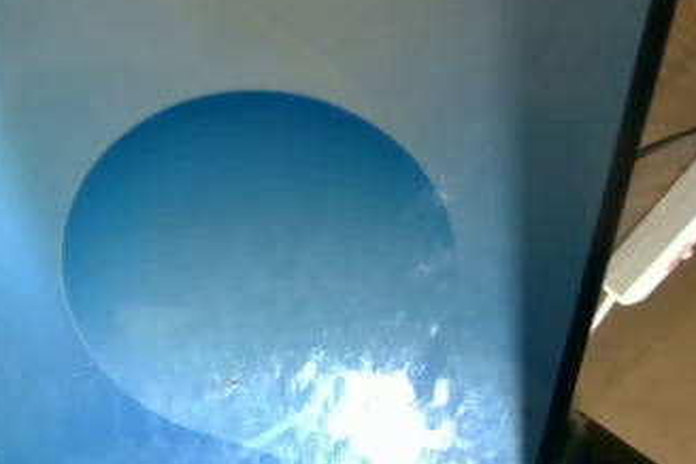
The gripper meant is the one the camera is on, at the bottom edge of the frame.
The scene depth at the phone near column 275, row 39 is 6.4 centimeters.
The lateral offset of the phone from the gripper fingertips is 0.2 centimeters right.
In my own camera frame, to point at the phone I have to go up.
